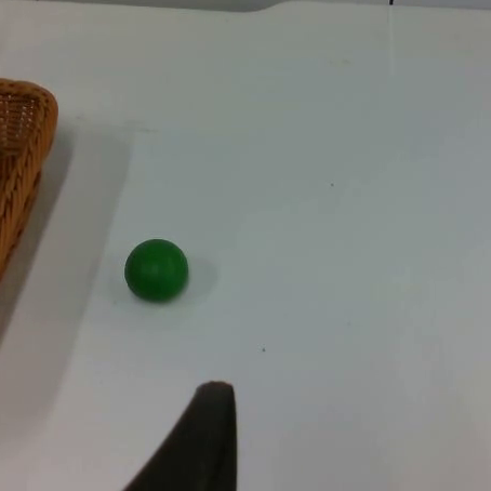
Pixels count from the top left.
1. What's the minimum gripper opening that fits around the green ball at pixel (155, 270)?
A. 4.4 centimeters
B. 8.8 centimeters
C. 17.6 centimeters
A
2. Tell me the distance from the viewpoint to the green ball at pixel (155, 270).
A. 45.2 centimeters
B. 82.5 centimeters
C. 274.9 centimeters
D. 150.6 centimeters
A
